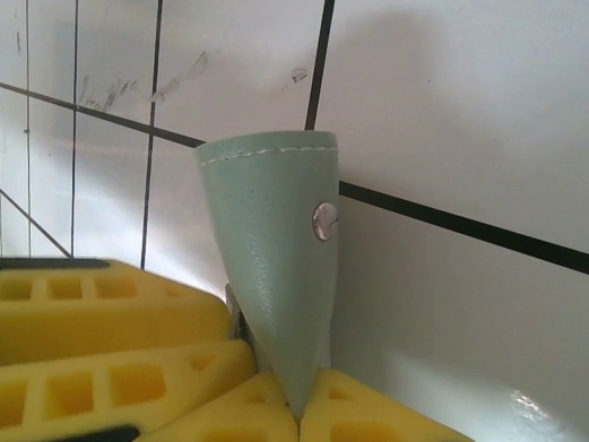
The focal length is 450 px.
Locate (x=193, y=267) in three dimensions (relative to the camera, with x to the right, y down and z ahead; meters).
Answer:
(-0.043, 0.020, 0.190)

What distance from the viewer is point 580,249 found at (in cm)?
8.8

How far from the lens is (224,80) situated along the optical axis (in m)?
0.17

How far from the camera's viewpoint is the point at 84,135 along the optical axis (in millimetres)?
266

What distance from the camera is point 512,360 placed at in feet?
0.32

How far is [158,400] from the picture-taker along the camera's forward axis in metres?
0.08

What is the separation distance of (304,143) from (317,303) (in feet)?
0.09

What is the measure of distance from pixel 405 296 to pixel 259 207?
0.06 meters

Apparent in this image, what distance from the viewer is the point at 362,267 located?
0.13 m

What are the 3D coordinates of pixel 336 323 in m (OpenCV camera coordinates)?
(0.013, 0.031, 0.135)

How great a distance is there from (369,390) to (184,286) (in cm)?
5.9

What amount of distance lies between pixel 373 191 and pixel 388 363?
1.88 inches

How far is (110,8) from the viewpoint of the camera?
0.23m

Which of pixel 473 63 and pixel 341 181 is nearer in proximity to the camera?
pixel 473 63

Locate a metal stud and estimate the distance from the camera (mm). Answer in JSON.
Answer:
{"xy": [323, 221], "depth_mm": 78}

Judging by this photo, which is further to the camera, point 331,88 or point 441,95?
point 331,88

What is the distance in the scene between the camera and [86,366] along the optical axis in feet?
0.28

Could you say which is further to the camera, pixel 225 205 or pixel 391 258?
pixel 391 258
